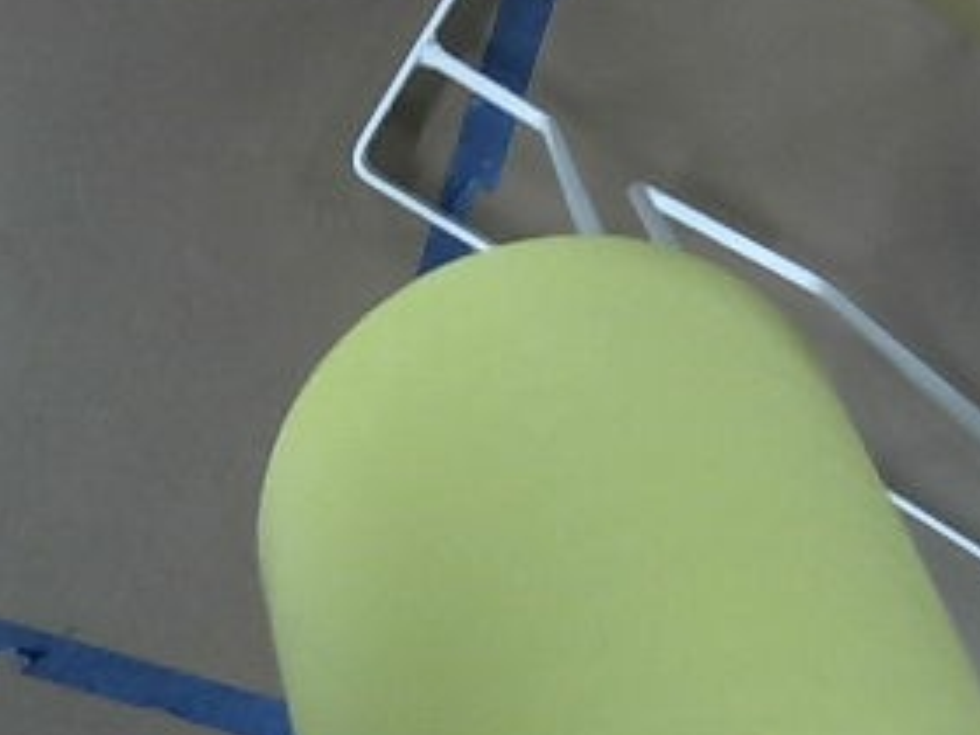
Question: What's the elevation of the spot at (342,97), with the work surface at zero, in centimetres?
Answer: 0.0 centimetres

